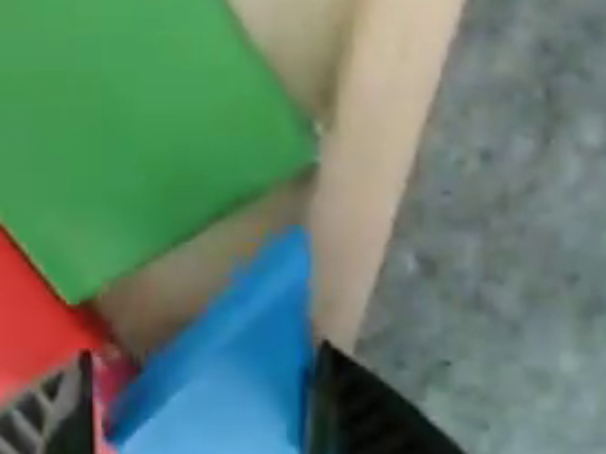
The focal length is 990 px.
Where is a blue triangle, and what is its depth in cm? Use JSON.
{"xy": [243, 415], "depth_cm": 12.3}
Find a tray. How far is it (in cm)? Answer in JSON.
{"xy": [421, 42], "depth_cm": 11.6}
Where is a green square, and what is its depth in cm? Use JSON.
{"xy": [95, 87], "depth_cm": 11.3}
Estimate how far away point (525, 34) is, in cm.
11.9
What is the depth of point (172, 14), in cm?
11.0
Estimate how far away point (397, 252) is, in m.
0.132
